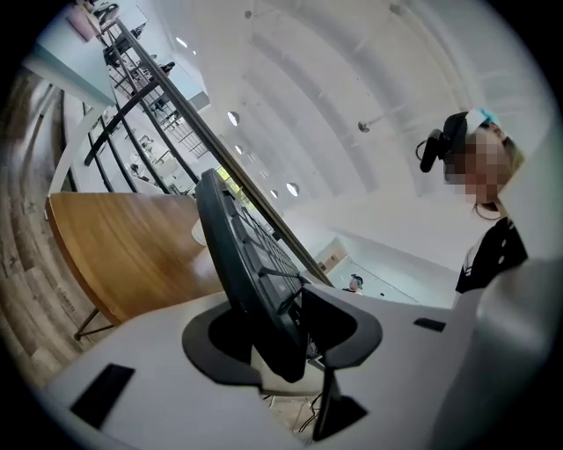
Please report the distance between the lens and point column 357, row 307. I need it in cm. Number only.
6.5
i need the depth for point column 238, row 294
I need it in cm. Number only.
7.3
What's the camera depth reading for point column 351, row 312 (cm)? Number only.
6.1
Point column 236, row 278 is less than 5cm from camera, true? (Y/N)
N.
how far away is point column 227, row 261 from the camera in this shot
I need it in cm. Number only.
8.0
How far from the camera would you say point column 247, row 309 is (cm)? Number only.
6.9
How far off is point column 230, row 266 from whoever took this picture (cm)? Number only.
7.8
